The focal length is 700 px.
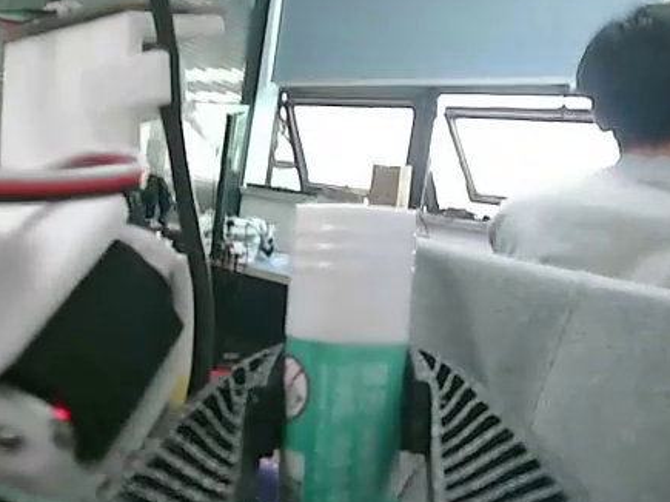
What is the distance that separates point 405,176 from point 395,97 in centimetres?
24.7

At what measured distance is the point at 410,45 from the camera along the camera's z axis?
2.087m

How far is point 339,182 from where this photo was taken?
2.181 m

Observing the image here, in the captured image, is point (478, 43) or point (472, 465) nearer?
point (472, 465)

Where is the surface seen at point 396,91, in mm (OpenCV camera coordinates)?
(180, -466, 2030)

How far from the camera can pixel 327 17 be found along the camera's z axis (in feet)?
7.595

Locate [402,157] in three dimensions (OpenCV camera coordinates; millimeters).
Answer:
(197, -271, 2020)

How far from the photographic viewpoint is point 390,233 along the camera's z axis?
0.400 ft

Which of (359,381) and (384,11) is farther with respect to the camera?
(384,11)

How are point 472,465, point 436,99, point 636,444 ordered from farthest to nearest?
1. point 436,99
2. point 636,444
3. point 472,465

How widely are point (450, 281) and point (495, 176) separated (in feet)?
4.122

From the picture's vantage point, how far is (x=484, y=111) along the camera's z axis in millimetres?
1769

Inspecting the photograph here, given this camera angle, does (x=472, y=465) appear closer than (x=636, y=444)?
Yes

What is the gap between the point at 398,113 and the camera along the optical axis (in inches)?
80.11

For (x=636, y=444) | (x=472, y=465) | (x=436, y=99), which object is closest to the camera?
(x=472, y=465)

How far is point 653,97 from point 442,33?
1393mm

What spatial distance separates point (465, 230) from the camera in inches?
72.26

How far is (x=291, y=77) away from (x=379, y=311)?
2.378 m

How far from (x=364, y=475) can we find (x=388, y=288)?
3.3 centimetres

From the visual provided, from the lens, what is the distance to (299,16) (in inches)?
94.41

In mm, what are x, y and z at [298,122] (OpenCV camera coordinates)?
(-120, -420, 2289)

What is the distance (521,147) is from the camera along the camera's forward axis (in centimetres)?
170.3
